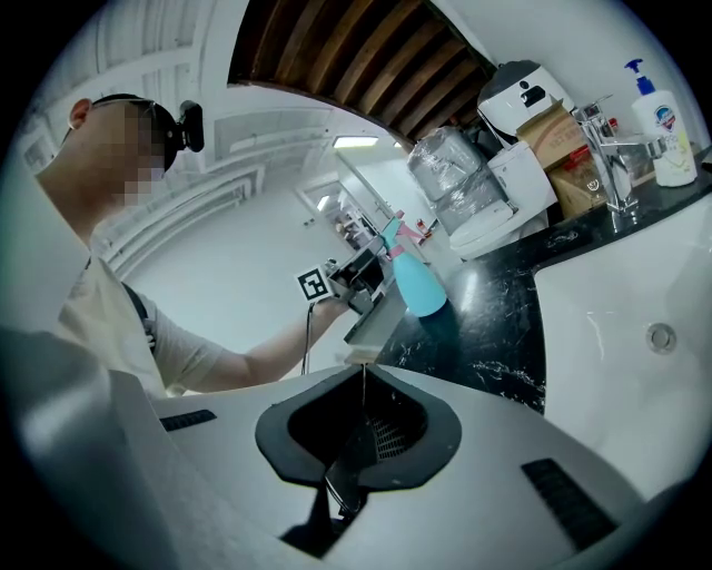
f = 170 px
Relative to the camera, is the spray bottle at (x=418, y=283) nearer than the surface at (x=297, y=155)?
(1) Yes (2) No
1

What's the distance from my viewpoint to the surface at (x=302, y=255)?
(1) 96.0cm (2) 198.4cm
2

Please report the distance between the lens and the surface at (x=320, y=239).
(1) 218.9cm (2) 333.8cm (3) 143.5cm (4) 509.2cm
1

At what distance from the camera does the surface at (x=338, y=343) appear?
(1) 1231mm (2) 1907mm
2

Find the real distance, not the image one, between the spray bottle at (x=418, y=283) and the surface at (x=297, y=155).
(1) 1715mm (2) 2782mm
2

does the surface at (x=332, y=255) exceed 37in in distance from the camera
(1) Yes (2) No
1

